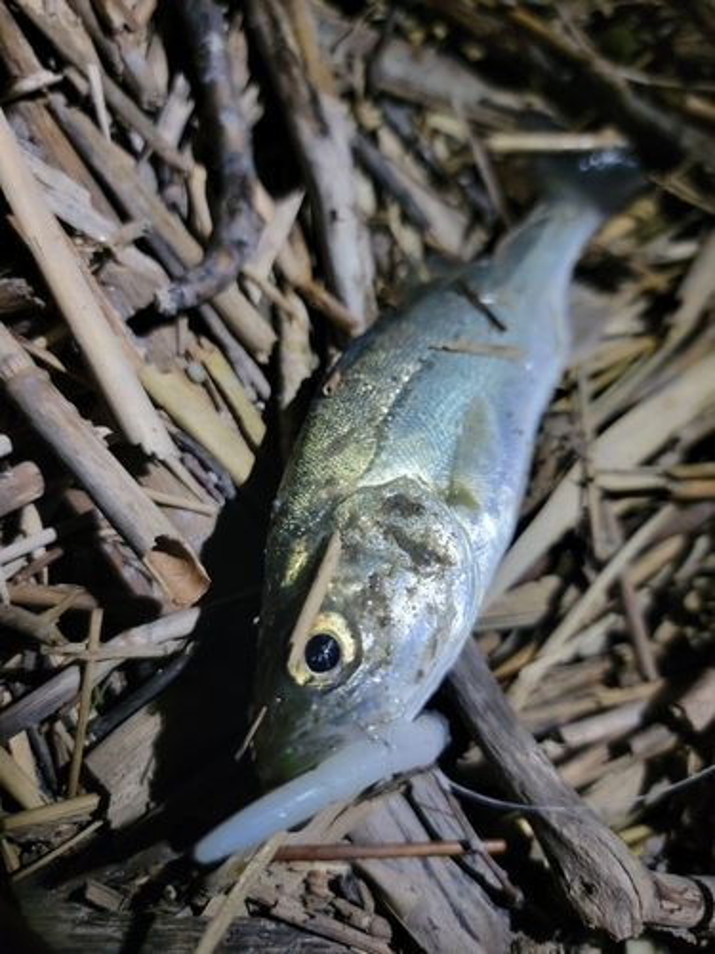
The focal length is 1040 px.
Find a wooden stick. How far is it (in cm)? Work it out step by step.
Position in the image: (161, 226)
Opposite edges: (52, 98), (269, 352)
Size in pixels = sqrt((269 - 52)^2 + (352 - 98)^2) = 334 px
True size: about 8.0 cm
Depth = focal length * true size / size in pixels = 1040 * 8.0 / 334 = 24.9 cm
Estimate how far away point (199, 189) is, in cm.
25.8
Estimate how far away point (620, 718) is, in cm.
24.2
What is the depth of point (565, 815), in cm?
21.5
